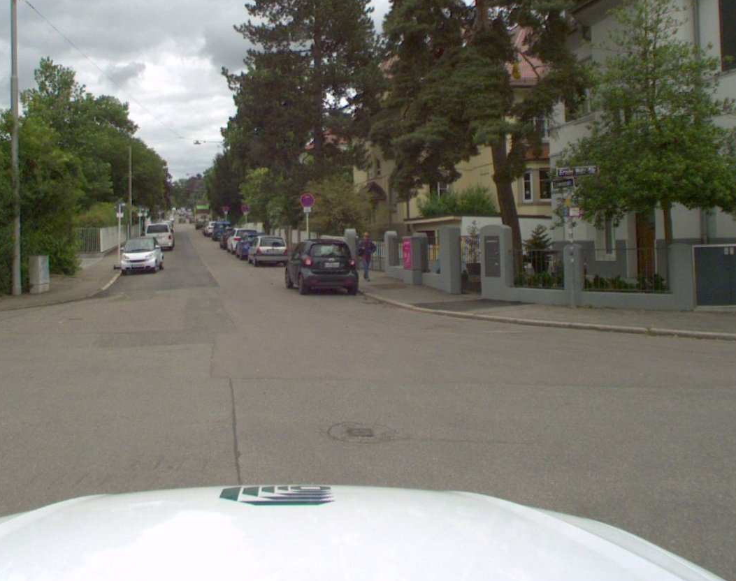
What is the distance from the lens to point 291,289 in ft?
67.4

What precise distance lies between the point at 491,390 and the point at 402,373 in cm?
110

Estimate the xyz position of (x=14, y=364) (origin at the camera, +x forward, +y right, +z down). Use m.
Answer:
(8.08, -4.49, 0.94)

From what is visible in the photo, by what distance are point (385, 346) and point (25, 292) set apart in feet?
45.5

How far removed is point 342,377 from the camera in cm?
761

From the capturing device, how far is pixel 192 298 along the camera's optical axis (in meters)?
17.6

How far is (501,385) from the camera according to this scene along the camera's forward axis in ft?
24.8

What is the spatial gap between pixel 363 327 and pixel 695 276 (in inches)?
277

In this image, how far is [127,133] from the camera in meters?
67.7

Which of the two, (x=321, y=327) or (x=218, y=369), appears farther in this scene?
(x=321, y=327)

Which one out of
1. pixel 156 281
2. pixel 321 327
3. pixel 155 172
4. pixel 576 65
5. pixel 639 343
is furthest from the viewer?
pixel 155 172

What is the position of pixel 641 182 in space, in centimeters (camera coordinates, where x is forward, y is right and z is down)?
(1433, 528, -217)

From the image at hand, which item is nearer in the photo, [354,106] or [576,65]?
[576,65]

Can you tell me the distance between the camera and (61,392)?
6.52m

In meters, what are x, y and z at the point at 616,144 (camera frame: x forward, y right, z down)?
(14.83, 5.01, -3.05)

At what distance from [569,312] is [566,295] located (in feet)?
3.90

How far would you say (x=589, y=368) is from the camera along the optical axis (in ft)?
28.4

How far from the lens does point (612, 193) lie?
14928 millimetres

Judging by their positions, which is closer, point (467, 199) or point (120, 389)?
point (120, 389)

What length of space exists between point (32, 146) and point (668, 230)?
53.9 feet

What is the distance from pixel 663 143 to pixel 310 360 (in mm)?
9422

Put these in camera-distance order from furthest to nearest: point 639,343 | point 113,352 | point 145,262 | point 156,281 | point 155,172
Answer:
point 155,172
point 145,262
point 156,281
point 639,343
point 113,352

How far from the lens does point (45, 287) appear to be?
19507 mm
